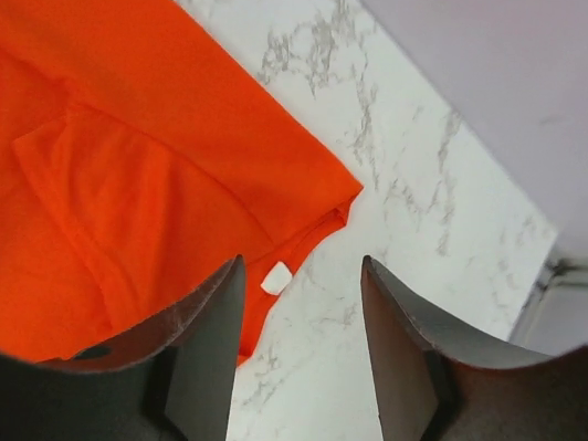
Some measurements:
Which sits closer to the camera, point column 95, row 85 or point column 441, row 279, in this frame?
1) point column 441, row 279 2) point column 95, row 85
2
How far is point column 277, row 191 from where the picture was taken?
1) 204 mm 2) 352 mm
2
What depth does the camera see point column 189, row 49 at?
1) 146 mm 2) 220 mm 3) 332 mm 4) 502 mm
3
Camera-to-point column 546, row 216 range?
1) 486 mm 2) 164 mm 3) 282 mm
1
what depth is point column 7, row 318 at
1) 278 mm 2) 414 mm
1
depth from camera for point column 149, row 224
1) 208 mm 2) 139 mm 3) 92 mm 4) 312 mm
4
